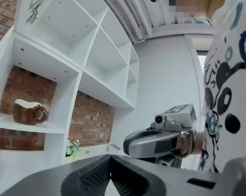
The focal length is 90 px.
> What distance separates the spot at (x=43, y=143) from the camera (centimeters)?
I'd estimate 34.6 centimeters.
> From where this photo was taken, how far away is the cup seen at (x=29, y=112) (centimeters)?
About 15.4 centimeters from the camera.
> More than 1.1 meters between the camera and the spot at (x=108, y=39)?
no
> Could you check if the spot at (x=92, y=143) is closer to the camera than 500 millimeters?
no
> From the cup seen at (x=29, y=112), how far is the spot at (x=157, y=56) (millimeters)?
Around 1662 millimeters.
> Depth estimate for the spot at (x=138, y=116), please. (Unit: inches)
The camera is 45.6 inches from the spot at (x=138, y=116).
